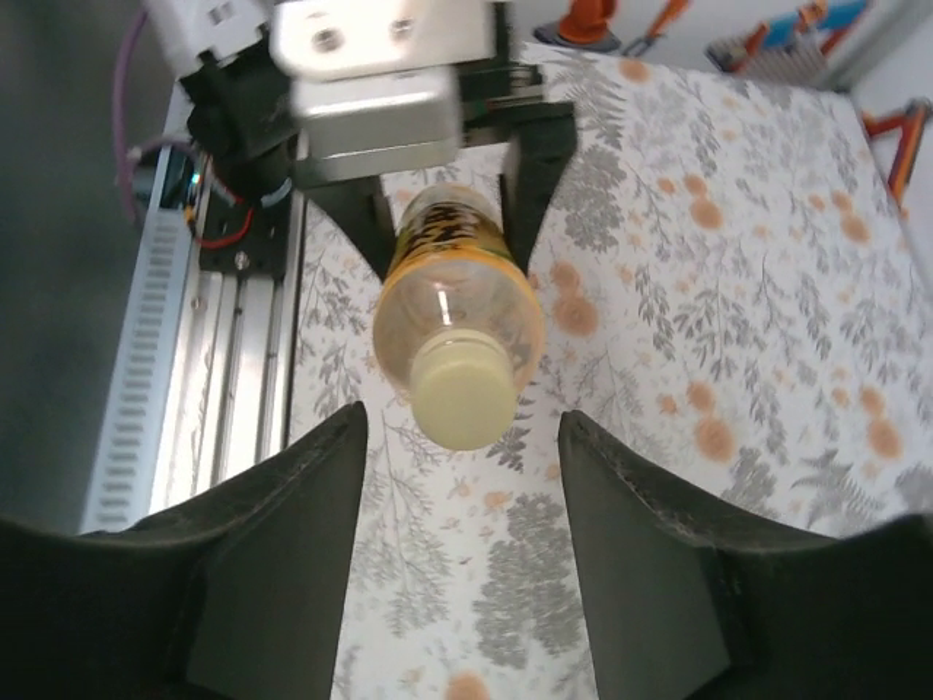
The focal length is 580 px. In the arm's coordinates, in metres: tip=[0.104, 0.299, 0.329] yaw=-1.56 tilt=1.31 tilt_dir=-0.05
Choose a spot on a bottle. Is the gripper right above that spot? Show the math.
Bottle: pixel (458, 324)
Spot straight below the gripper: (452, 436)
Error right in the image ≈ 0.002 m
Error up in the image ≈ 0.040 m
Image right, in the arm's axes = (cos(yaw), sin(yaw)) = (cos(-1.56), sin(-1.56)) = (0.011, -1.000)
Image up, in the arm's axes = (-sin(yaw), cos(yaw)) = (1.000, 0.011)
Move = error right * image right + error up * image up = 0.002 * (0.011, -1.000) + 0.040 * (1.000, 0.011) = (0.040, -0.002) m
Target = tip + move = (0.104, 0.299) + (0.040, -0.002) = (0.144, 0.297) m
Length of the move = sqrt(0.040^2 + (-0.002)^2) = 0.040 m
Lined up (within 0.02 m)? 0.040 >= 0.02, so no
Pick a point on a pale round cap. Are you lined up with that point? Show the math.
Pale round cap: pixel (464, 397)
Spot straight below the gripper: (452, 436)
Error right in the image ≈ 0.002 m
Error up in the image ≈ 0.009 m
Image right, in the arm's axes = (cos(yaw), sin(yaw)) = (cos(-1.56), sin(-1.56)) = (0.011, -1.000)
Image up, in the arm's axes = (-sin(yaw), cos(yaw)) = (1.000, 0.011)
Move = error right * image right + error up * image up = 0.002 * (0.011, -1.000) + 0.009 * (1.000, 0.011) = (0.009, -0.002) m
Target = tip + move = (0.104, 0.299) + (0.009, -0.002) = (0.113, 0.297) m
Length of the move = sqrt(0.009^2 + (-0.002)^2) = 0.009 m
Lined up (within 0.02 m)? 0.009 < 0.02, so yes
